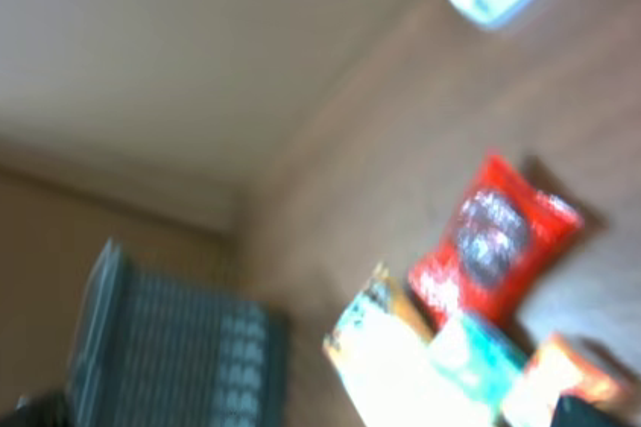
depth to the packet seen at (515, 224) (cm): 38.8
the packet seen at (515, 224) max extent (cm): 15.0
